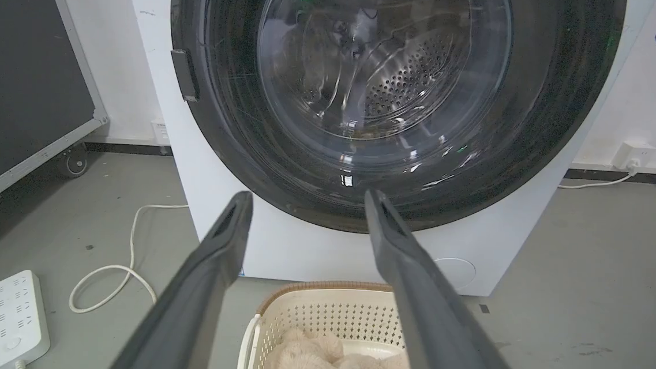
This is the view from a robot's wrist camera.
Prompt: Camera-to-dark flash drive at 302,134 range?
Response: I don't see a dark flash drive.

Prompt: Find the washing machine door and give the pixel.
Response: 555,125

